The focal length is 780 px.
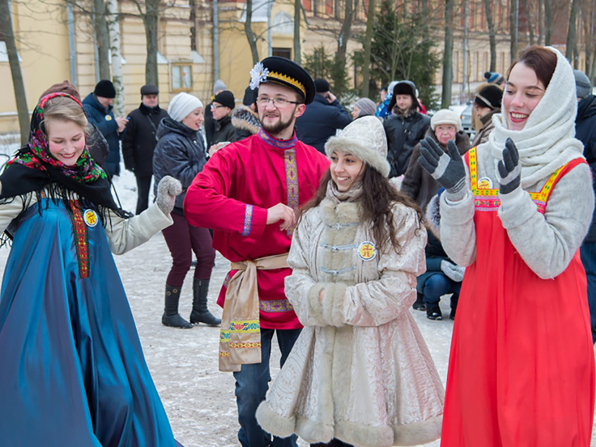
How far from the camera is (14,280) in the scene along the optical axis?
327 cm

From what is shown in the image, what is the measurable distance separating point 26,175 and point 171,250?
341 cm

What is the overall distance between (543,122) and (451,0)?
2222 centimetres

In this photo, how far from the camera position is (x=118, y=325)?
3400 millimetres

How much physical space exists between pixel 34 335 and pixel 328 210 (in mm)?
1312

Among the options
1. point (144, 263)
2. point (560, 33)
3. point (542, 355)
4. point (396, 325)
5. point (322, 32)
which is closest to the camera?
point (542, 355)

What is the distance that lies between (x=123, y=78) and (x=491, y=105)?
73.9 ft

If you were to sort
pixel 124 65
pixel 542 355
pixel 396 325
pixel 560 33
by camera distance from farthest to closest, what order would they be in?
pixel 560 33
pixel 124 65
pixel 396 325
pixel 542 355

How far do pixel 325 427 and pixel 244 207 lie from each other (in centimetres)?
100

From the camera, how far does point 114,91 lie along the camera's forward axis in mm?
10023

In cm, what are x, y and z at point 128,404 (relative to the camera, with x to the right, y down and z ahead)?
(-72, 76, 329)

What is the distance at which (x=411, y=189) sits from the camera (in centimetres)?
683

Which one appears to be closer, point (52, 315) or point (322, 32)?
point (52, 315)

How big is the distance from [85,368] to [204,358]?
99.2 inches

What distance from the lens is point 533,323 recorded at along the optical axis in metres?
2.78

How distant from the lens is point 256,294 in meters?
3.60

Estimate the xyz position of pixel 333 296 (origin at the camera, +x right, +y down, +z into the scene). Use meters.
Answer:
(0.14, 0.29, 3.13)

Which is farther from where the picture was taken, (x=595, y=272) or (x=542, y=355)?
(x=595, y=272)

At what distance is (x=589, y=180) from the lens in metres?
2.81

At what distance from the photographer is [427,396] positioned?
322 centimetres

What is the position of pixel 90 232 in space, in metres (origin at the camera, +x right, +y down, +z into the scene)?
(-0.91, 0.04, 3.43)

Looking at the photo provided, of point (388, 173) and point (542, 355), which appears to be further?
point (388, 173)

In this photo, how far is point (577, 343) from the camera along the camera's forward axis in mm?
2777
